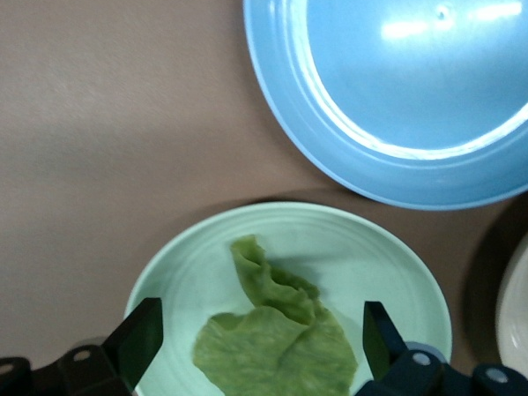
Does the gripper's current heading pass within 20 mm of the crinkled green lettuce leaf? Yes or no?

No.

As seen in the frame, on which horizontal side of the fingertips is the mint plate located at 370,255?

Right.

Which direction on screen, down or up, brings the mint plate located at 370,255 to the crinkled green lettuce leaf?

Down.

